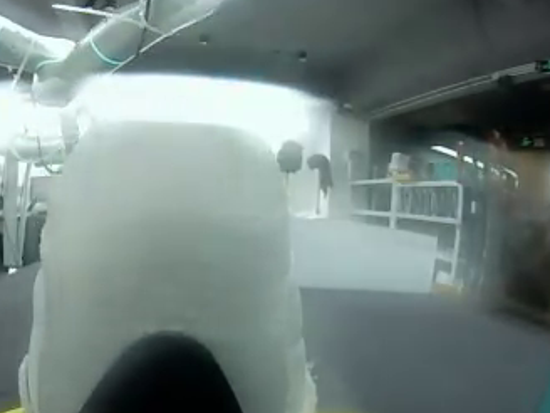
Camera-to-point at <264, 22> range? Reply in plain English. The depth is 165.8 in.
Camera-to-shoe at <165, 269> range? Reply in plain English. The depth is 2.7 in.
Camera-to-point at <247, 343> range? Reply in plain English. The depth is 3.0 in.
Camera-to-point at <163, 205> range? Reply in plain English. The depth is 2.8 in.
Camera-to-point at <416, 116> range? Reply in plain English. The depth is 197.5 in.
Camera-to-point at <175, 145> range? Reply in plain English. The depth is 3.0 in.
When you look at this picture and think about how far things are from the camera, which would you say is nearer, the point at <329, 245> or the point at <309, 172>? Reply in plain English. The nearer one is the point at <329, 245>.
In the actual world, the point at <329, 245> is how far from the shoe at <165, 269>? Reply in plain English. Just about 17.8 in.
